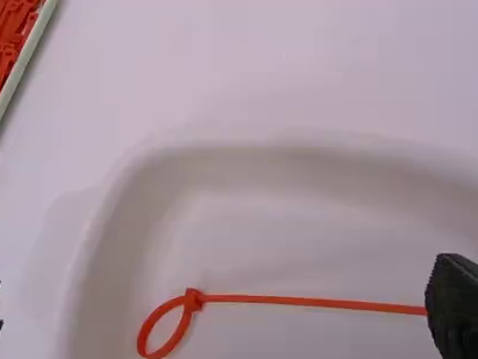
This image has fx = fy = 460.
What is the lateral distance, with direction, from the gripper tips to the white bowl at column 107, row 215? Roughly is fine.
Around 50 millimetres left.
How much further along its pointing direction must the tool tip go to reach the level of the white bowl at column 107, row 215? Roughly is fine.
Still 100 millimetres.
